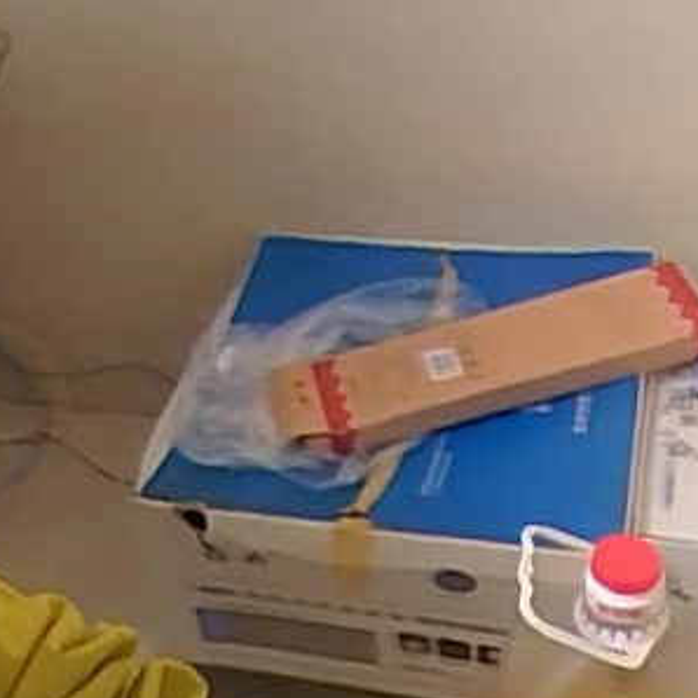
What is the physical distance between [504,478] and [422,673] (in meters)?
0.170

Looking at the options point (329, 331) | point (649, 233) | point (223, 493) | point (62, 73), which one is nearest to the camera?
point (223, 493)

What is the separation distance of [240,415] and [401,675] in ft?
0.785

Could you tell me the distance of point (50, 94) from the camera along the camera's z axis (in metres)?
1.389

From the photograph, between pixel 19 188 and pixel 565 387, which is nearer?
pixel 565 387

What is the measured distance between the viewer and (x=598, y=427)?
3.345ft

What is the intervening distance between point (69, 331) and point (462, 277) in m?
0.471

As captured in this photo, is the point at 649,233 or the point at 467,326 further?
the point at 649,233

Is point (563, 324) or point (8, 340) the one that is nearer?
point (563, 324)

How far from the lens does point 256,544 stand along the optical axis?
3.161 feet

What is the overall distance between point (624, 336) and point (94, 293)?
0.606 m

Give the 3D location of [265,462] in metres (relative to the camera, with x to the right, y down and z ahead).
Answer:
(-0.063, 0.087, 1.015)

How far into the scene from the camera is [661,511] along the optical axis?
93.1 cm

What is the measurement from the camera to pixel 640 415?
1002 millimetres

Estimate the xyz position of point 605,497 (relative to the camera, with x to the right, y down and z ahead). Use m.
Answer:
(0.185, 0.108, 0.971)

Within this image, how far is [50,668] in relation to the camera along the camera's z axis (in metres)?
0.308

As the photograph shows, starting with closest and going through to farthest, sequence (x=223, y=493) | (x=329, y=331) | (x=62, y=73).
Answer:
(x=223, y=493) < (x=329, y=331) < (x=62, y=73)

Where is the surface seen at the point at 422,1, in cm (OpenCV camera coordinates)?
(6.3, -29.6, 113.8)

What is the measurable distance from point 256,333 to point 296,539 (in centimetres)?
22.6

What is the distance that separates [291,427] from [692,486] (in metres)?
0.302

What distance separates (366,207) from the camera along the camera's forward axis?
4.315 ft

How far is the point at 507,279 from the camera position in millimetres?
1149

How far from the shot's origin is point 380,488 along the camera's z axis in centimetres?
98.6
